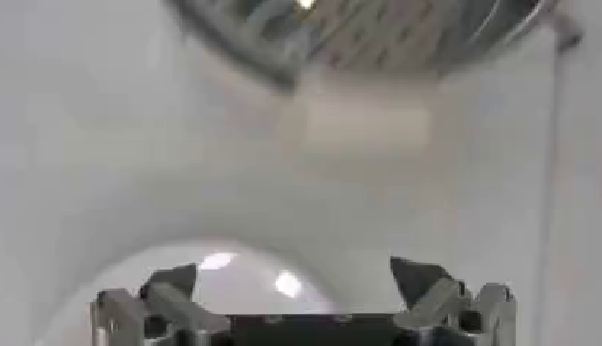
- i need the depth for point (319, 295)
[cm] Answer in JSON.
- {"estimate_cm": 45.4}
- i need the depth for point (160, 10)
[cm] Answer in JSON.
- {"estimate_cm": 44.7}
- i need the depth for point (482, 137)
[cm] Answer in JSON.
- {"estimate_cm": 51.5}
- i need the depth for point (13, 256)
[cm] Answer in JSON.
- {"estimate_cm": 41.9}
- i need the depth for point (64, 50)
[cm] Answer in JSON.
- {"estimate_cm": 43.0}
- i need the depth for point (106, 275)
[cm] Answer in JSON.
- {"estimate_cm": 41.5}
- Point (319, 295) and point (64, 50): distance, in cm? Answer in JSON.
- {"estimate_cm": 33.4}
